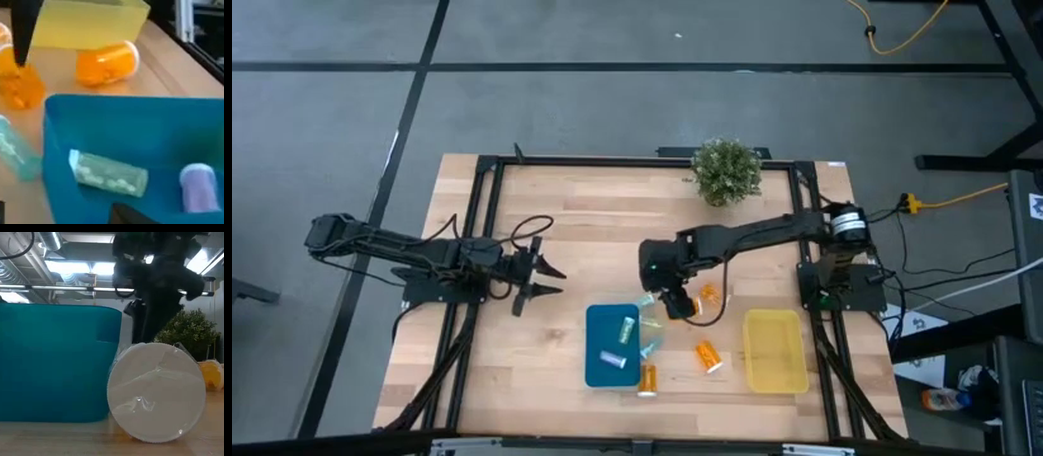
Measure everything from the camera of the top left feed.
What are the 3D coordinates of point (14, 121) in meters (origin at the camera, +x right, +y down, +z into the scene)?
(-0.095, 0.009, 0.363)

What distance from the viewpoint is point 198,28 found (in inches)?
31.89

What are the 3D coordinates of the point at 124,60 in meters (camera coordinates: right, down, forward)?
(0.011, -0.060, 0.471)

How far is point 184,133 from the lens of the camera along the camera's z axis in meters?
0.344

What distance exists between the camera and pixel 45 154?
278mm

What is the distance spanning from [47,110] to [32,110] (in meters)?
0.125

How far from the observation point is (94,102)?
29.7 cm

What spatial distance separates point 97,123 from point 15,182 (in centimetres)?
8.0

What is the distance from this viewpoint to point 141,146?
1.099ft

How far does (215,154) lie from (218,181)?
24mm

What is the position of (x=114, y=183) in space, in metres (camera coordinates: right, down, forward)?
(0.002, 0.056, 0.300)

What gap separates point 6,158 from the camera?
12.05 inches

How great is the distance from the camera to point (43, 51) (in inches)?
20.87

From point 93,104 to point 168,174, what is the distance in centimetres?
10.1

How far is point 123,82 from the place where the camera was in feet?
1.638

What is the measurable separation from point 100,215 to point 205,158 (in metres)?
0.194

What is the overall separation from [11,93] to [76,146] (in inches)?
4.68

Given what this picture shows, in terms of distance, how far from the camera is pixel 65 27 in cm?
53.8
